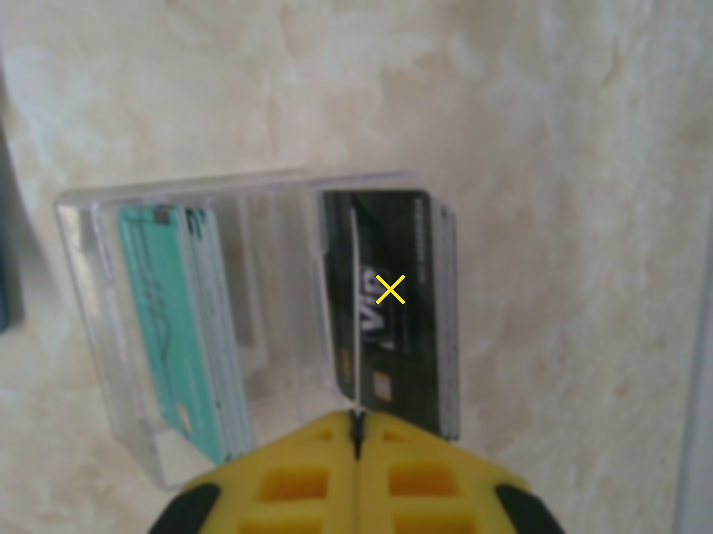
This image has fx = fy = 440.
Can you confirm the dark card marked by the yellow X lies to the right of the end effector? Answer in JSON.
{"result": true}
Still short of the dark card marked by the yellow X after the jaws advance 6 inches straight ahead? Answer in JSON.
{"result": false}
